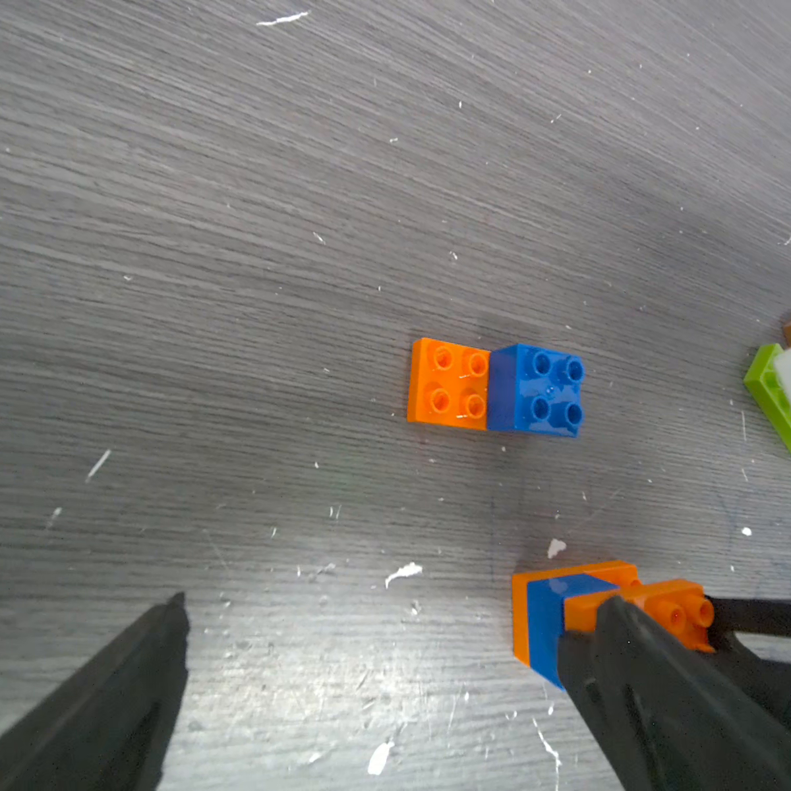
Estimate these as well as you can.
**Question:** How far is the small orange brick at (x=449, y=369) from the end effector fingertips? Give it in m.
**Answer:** The fingertips are 0.107 m from the small orange brick at (x=449, y=369).

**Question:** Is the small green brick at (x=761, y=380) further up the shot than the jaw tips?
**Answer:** Yes.

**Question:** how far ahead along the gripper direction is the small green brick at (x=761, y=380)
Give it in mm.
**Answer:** About 170 mm.

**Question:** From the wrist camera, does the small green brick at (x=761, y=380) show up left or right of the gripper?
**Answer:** Right, as far as I can tell.

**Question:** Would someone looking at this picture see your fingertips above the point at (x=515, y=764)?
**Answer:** Yes.

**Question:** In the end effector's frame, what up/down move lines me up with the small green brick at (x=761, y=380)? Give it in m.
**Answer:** The up/down move of the end effector in its own frame that lines it up with the small green brick at (x=761, y=380) is 0.028 m down.

